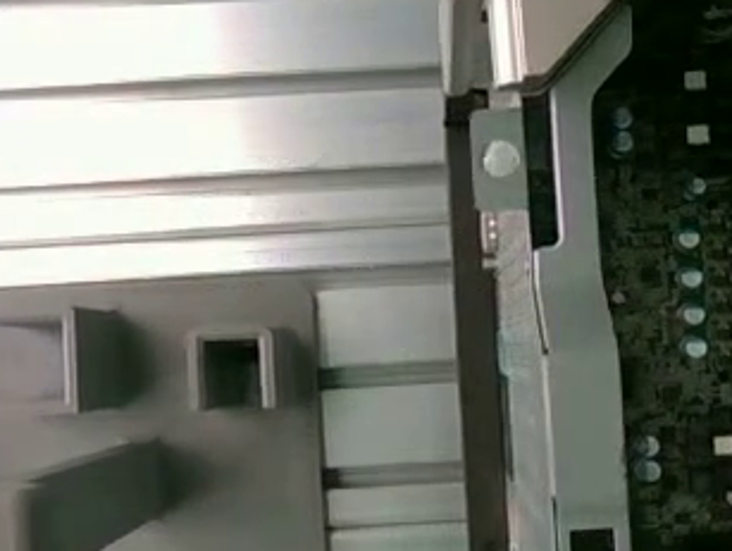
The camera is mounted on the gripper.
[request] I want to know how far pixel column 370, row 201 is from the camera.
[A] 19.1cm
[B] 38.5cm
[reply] B
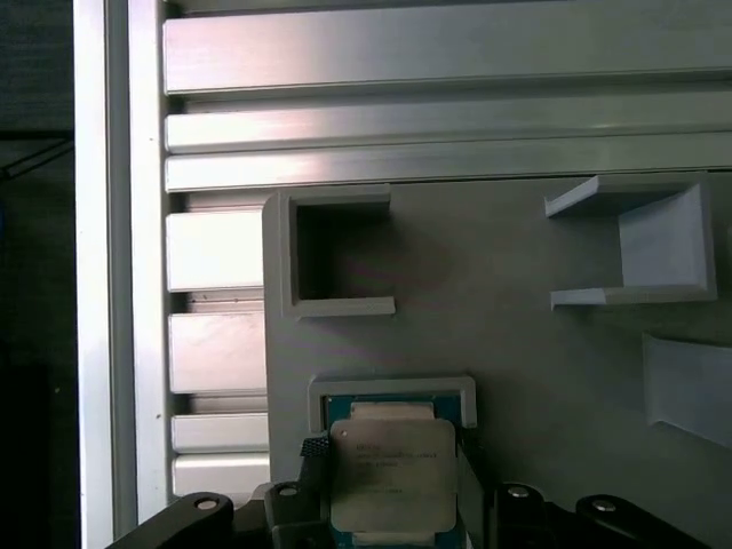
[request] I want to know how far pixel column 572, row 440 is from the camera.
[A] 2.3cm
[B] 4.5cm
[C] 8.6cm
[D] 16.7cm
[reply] D
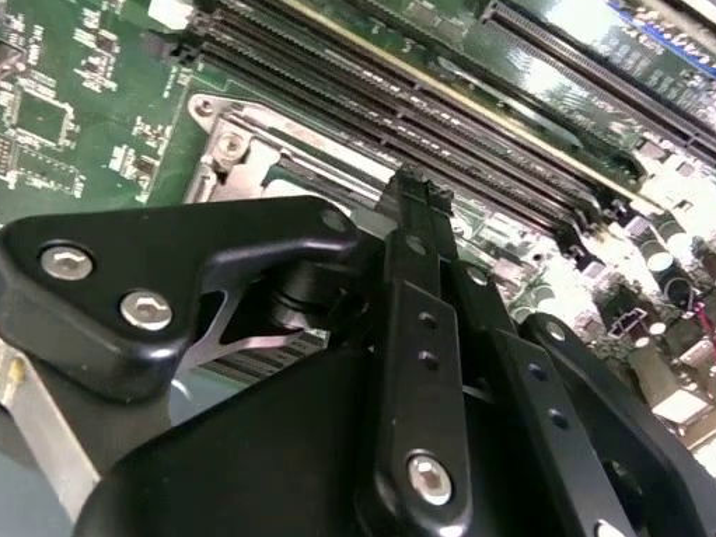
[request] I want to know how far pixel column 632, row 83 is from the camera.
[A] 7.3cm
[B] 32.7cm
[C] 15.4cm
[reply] C
